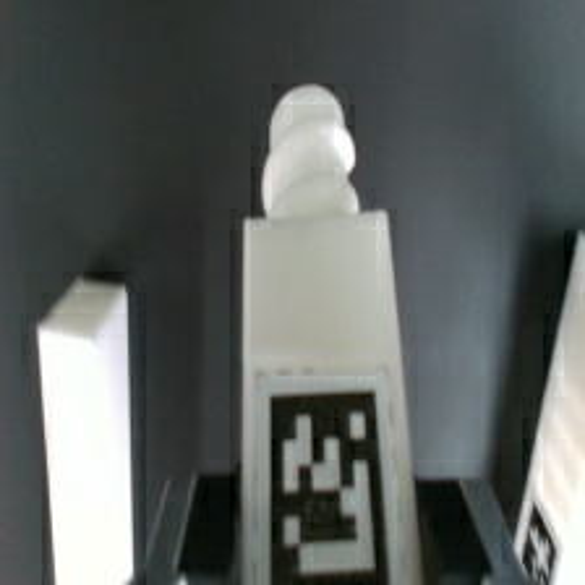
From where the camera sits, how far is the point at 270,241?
0.09 m

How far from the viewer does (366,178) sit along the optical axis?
166 millimetres

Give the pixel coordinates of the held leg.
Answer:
[319,314]

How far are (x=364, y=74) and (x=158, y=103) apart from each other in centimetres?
8.0

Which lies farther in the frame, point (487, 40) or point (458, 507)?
point (487, 40)

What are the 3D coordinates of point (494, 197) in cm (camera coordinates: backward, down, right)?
(-16.6, -2.1, 8.0)

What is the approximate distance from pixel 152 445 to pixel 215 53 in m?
0.10

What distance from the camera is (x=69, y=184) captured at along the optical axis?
6.65 inches

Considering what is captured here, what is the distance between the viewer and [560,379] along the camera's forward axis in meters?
0.18

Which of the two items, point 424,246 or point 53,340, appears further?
point 424,246

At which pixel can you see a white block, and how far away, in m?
[84, 432], 0.157 m

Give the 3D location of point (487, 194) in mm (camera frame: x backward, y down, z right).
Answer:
(-166, -21, 76)

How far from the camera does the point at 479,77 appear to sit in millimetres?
158

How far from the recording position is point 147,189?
16.9cm

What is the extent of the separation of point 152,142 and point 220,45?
0.115 ft

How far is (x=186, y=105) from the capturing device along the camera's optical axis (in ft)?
0.53

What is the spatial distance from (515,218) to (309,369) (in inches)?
4.94

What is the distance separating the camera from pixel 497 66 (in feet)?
0.51
